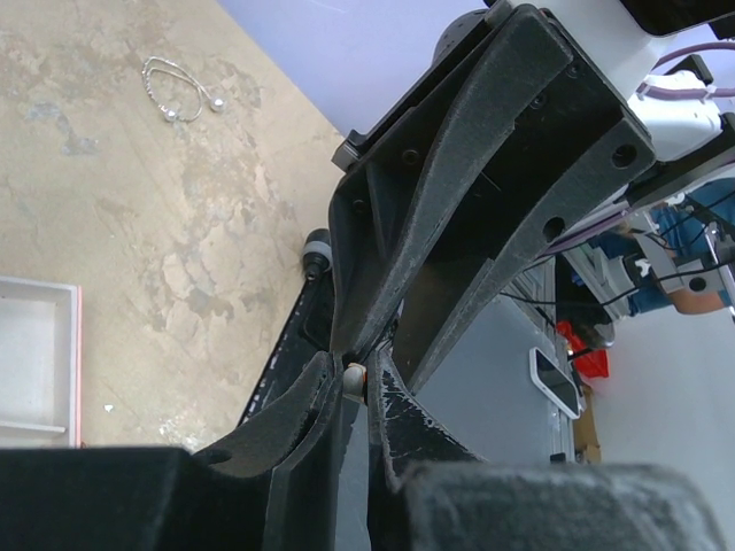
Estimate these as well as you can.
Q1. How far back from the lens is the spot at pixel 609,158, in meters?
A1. Close to 0.163 meters.

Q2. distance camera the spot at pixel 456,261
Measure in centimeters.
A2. Close to 17.8 centimeters.

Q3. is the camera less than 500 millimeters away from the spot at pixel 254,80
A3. No

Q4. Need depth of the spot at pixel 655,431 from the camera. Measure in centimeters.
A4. 240.7 centimeters from the camera.

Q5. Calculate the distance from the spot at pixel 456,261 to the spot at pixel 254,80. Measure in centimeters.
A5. Close to 56.9 centimeters.

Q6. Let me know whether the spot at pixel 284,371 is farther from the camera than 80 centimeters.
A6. No

